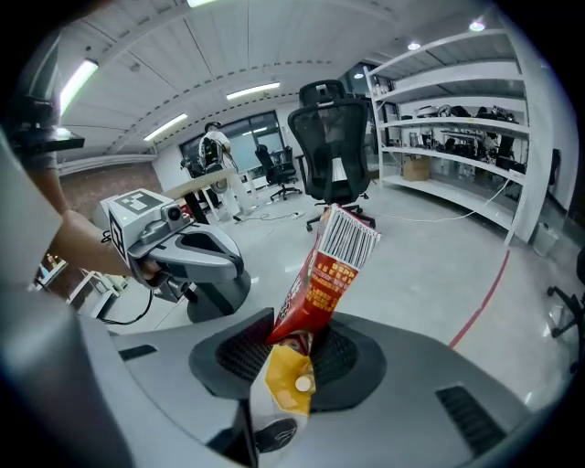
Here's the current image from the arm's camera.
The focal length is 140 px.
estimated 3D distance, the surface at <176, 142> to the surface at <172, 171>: 1.05 m
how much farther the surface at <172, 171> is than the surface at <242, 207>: 1.26 m
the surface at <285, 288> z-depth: 0.91 m
